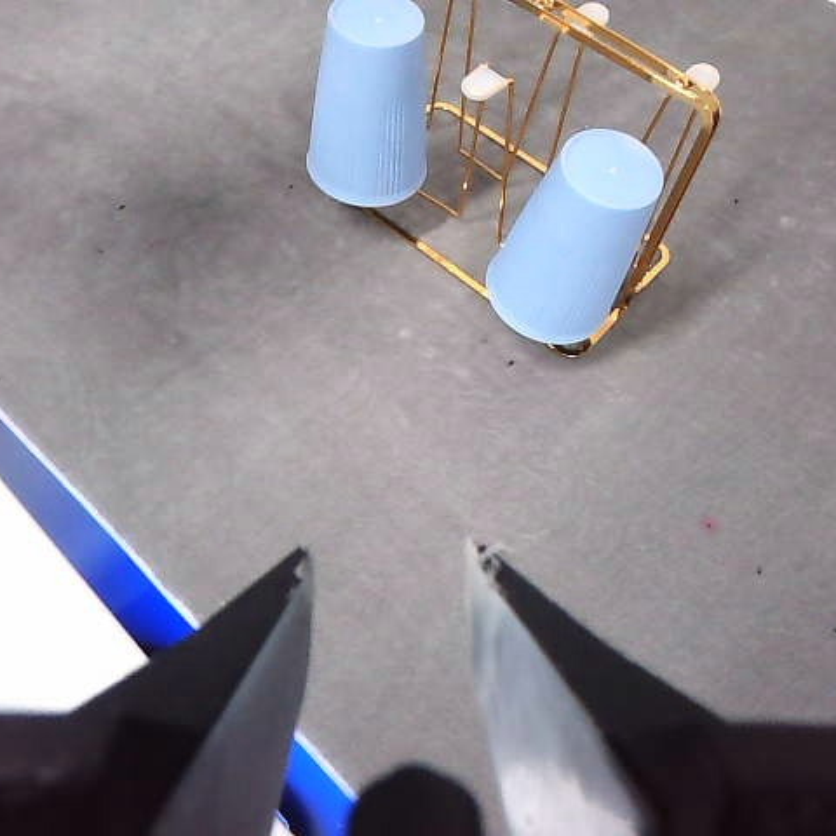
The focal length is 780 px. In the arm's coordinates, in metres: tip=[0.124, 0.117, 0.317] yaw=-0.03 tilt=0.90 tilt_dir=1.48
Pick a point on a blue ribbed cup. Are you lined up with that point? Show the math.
Blue ribbed cup: at (364, 161)
Where the gripper would land if lowered vertically: (345, 773)
Error right in the picture ≈ -0.007 m (measured parallel to the ground, though from here the point appears right of the landing spot)
Error up in the picture ≈ 0.345 m
Picture right, in the arm's axes = (cos(yaw), sin(yaw)) = (cos(-0.03), sin(-0.03)) = (1.000, -0.030)
Picture up, in the arm's axes = (-sin(yaw), cos(yaw)) = (0.030, 1.000)
Move = error right × picture right + error up × picture up = -0.007 × (1.000, -0.030) + 0.345 × (0.030, 1.000) = (0.003, 0.345) m
Target = tip + move = (0.124, 0.117) + (0.003, 0.345) = (0.127, 0.462) m
Length of the move = √(0.003² + 0.345²) = 0.345 m
Lined up (within 0.02 m)? 0.345 ≥ 0.02, so no
